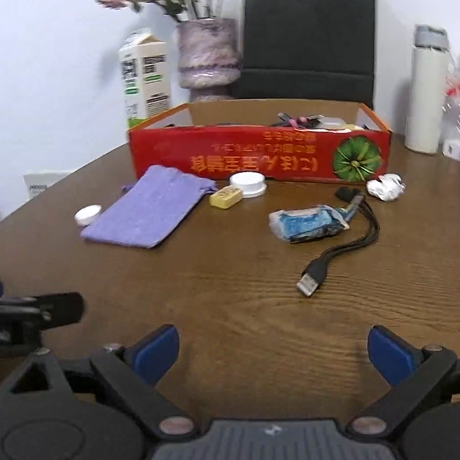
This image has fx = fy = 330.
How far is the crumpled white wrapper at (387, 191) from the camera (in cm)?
36.4
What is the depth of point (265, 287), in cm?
23.4
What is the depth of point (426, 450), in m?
0.046
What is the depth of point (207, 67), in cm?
56.5
